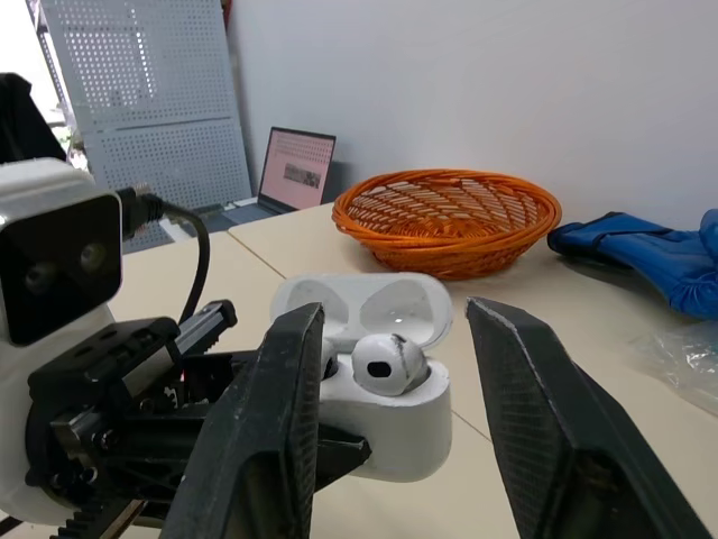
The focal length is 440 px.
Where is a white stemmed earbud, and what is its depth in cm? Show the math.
Position in the image: (389, 365)
Edge pixels: (352, 364), (426, 364)
Apparent size = 426 - 352 = 74 px
Physical size ~ 1.9 cm
Distance from the camera = focal length * physical size / apparent size = 440 * 1.9 / 74 = 11.3 cm
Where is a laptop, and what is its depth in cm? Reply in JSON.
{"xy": [297, 160], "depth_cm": 112.0}
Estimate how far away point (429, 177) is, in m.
0.650
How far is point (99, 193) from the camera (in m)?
0.130
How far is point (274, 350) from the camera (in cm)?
7.4
